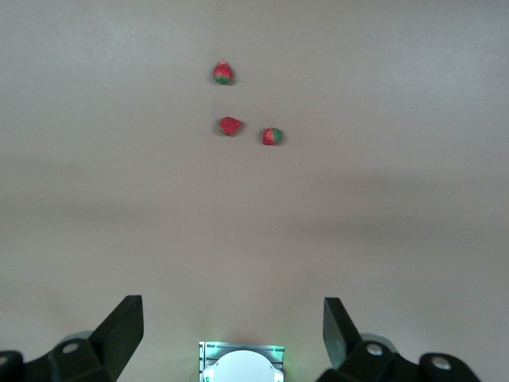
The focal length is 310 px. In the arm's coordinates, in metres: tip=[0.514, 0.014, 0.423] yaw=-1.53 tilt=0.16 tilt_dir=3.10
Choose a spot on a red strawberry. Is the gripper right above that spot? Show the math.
Red strawberry: pixel (228, 125)
Going straight down, the gripper lands at: (251, 161)
Offset right in the picture ≈ -0.038 m
Offset up in the picture ≈ 0.068 m
Picture right, in the arm's axes = (cos(yaw), sin(yaw)) = (cos(-1.53), sin(-1.53)) = (0.041, -0.999)
Picture up, in the arm's axes = (-sin(yaw), cos(yaw)) = (0.999, 0.041)
Move = offset right × picture right + offset up × picture up = -0.038 × (0.041, -0.999) + 0.068 × (0.999, 0.041) = (0.066, 0.041) m
Goal = tip + move = (0.514, 0.014) + (0.066, 0.041) = (0.580, 0.055) m
Length of the move = √(0.066² + 0.041²) = 0.078 m
Lined up (within 0.02 m)? 0.078 ≥ 0.02, so no
